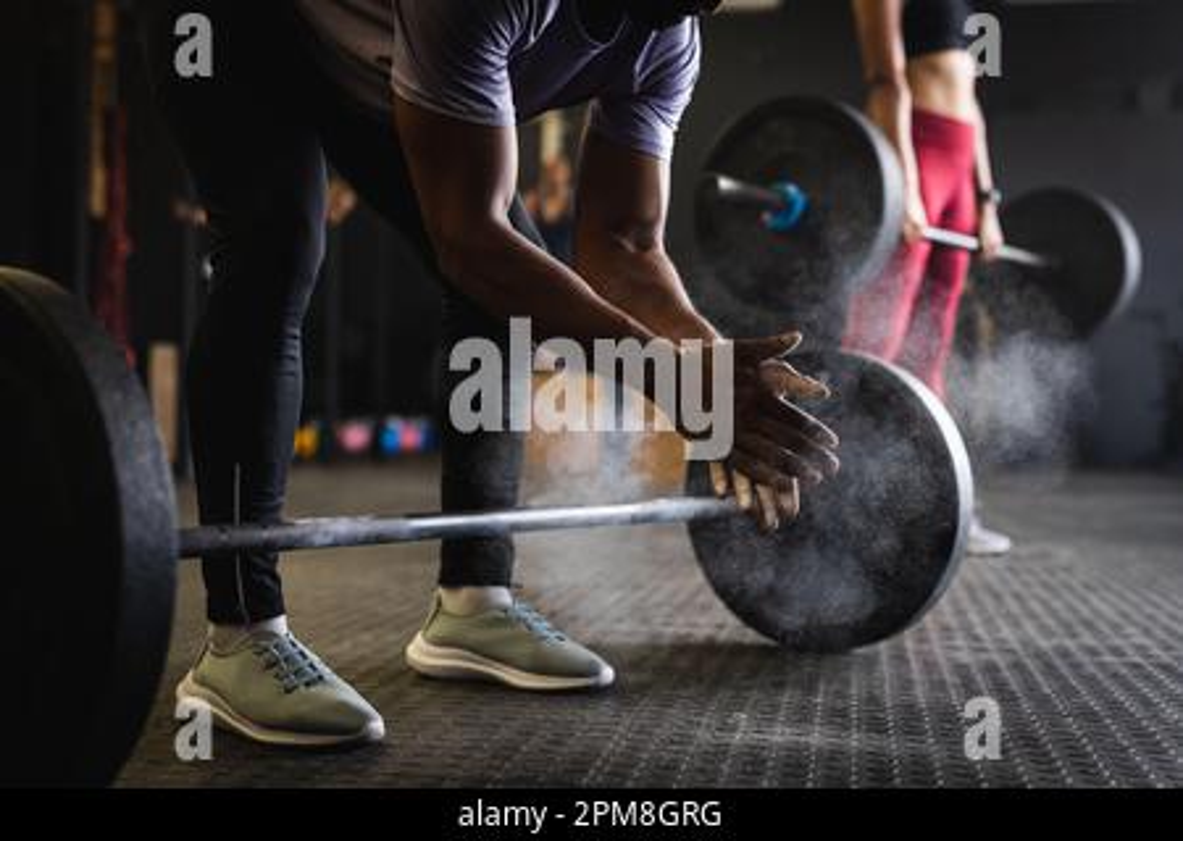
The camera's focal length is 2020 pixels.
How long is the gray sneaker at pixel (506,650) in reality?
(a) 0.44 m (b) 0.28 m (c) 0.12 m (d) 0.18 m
b
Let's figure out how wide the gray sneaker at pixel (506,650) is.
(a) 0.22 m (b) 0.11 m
b
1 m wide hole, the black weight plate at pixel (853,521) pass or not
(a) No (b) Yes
b
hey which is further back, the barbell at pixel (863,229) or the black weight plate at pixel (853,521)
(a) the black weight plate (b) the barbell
b
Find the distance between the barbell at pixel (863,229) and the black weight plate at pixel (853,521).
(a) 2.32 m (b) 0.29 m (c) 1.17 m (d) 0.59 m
c
